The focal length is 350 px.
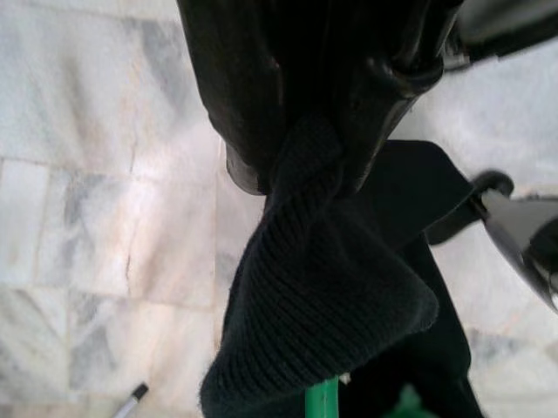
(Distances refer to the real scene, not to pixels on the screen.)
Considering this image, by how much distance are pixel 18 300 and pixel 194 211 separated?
0.50 m

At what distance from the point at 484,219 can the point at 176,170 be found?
21.98 inches

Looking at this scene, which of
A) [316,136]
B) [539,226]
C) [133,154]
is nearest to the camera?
[316,136]

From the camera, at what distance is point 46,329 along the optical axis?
0.83m

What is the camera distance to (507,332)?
2.336ft

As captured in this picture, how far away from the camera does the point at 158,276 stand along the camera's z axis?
76.2cm

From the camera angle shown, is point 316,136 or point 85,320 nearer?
point 316,136

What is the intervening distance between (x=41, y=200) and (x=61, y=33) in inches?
13.69

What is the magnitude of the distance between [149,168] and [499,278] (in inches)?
28.99

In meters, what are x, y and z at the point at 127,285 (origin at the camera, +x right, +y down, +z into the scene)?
(-0.335, 0.156, 0.775)

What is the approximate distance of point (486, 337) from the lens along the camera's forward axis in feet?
2.36

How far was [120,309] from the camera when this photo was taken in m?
0.79

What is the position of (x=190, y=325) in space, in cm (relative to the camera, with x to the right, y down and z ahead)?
(-19.5, 24.5, 77.7)

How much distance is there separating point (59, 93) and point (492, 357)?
1.05 meters

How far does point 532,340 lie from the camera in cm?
71.0

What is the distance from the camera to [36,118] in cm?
72.1

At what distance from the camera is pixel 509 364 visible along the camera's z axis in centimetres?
72.8

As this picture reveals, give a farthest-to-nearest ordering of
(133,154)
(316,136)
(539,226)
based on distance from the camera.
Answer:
(133,154), (539,226), (316,136)

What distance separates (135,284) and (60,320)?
22.4 cm

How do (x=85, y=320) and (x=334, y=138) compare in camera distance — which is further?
(x=85, y=320)

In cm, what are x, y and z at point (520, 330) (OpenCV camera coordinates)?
(49.8, 23.6, 70.8)

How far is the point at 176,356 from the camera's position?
31.41 inches

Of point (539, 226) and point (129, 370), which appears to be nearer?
point (539, 226)
